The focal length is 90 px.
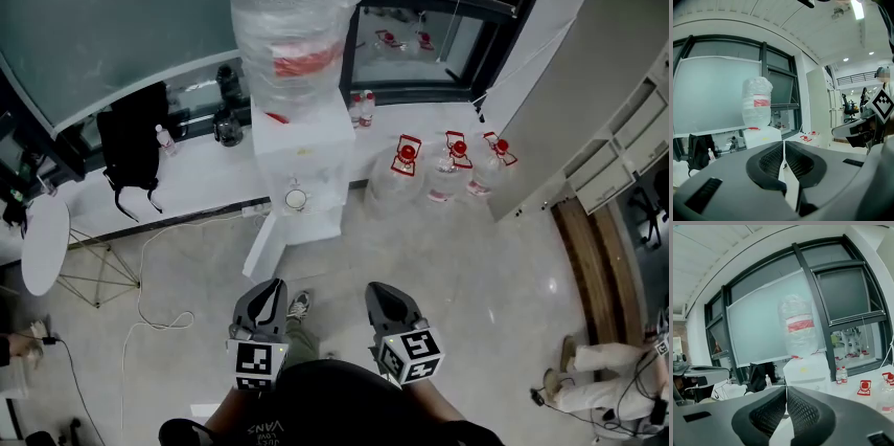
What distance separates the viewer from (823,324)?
42.52 inches

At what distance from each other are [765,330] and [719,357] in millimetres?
1527

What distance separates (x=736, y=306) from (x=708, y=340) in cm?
135.9

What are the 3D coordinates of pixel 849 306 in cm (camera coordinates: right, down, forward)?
(92.3, -42.6, 100.8)

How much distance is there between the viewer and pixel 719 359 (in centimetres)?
191.0

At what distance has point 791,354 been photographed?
67.6 cm

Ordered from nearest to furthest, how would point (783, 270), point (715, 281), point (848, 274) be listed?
point (848, 274)
point (783, 270)
point (715, 281)

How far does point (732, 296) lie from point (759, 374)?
1814mm

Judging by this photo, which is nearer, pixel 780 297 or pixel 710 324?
pixel 780 297

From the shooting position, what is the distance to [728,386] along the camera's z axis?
1612 mm

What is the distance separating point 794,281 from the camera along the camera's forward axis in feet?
4.19

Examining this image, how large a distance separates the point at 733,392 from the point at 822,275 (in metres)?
2.56

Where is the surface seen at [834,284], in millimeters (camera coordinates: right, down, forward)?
(744, -779, 1079)

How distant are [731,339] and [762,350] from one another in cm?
81.3

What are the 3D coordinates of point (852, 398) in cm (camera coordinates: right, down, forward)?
(66.8, 59.1, 55.8)

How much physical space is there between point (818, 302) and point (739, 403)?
1.26m

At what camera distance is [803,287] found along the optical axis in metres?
1.23

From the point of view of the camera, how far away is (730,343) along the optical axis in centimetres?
168.8

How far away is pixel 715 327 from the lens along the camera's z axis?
1939 mm

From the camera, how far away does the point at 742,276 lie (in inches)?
65.33

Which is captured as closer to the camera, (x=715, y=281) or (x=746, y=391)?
(x=746, y=391)

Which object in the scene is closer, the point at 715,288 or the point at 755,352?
the point at 755,352

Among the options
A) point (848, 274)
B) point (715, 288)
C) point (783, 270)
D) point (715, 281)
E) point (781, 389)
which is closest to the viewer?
point (781, 389)
